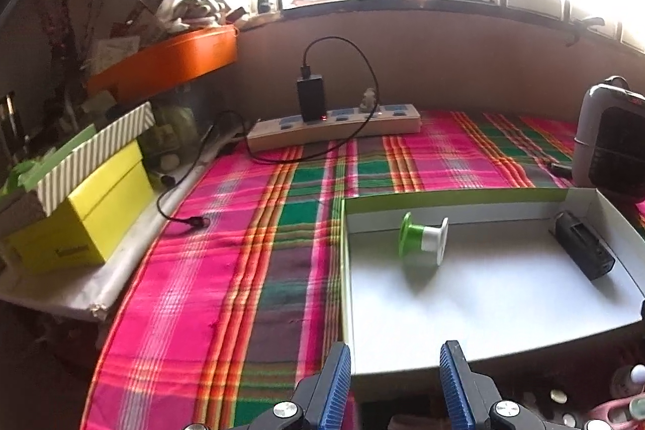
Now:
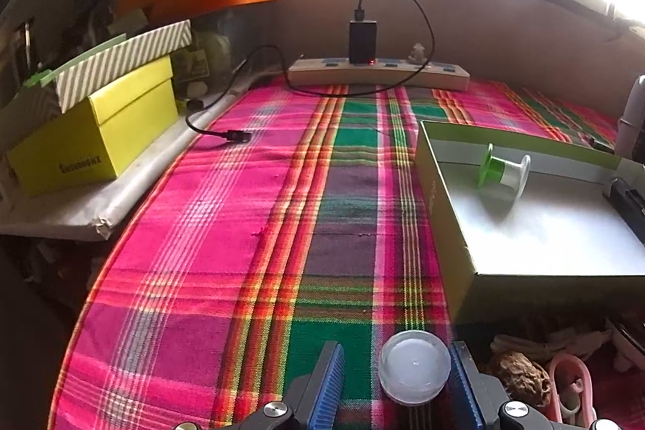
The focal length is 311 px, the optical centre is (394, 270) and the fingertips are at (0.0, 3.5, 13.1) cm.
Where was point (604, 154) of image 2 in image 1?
[550, 186]
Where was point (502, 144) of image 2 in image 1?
[428, 204]
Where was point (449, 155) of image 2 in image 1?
[375, 225]
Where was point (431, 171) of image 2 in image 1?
[344, 255]
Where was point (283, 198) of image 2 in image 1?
[232, 288]
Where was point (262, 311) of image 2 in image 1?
[216, 392]
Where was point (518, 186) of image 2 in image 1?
[437, 252]
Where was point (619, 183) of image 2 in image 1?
[564, 219]
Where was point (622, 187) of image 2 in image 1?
[567, 223]
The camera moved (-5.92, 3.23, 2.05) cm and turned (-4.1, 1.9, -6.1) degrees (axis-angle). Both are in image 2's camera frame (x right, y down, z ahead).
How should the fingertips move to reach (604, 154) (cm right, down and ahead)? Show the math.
Same point in image 1: (550, 186)
Lens distortion: too large to triangulate
Depth ≈ 22.3 cm
Right of the camera ≈ 19.3 cm
Down from the camera ≈ -10.7 cm
From the fingertips = (right, down, depth) - fingertips = (19.3, -10.7, 22.3) - (0.0, 3.5, 13.1) = (19.3, -14.2, 9.2) cm
Between the fingers? no
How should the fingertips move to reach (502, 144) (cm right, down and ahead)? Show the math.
Same point in image 1: (428, 204)
Lens distortion: too large to triangulate
Depth ≈ 22.1 cm
Right of the camera ≈ 8.6 cm
Down from the camera ≈ -10.0 cm
From the fingertips = (right, down, depth) - fingertips = (8.6, -10.0, 22.1) - (0.0, 3.5, 13.1) = (8.6, -13.5, 9.0) cm
Between the fingers? no
